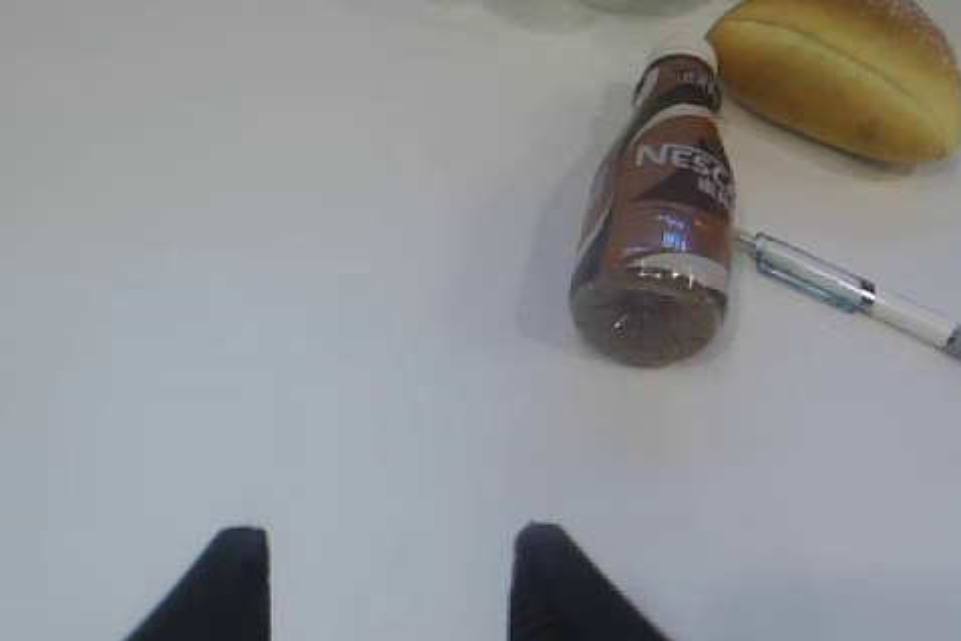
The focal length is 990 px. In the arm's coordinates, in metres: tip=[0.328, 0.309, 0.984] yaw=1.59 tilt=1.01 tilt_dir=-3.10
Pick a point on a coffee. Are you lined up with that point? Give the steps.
Coffee: at (656, 220)
Spot straight below the gripper: below the image
Gap right in the image: about 0.097 m
Gap up in the image: about 0.211 m
Image right, in the arm's axes = (cos(yaw), sin(yaw)) = (cos(1.59), sin(1.59)) = (-0.019, 1.000)
Image up, in the arm's axes = (-sin(yaw), cos(yaw)) = (-1.000, -0.019)
Move = gap right * image right + gap up * image up = 0.097 * (-0.019, 1.000) + 0.211 * (-1.000, -0.019) = (-0.213, 0.093) m
Target = tip + move = (0.328, 0.309) + (-0.213, 0.093) = (0.115, 0.402) m
Length of the move = sqrt((-0.213)^2 + 0.093^2) = 0.232 m
Lined up (within 0.02 m)? 0.232 >= 0.02, so no
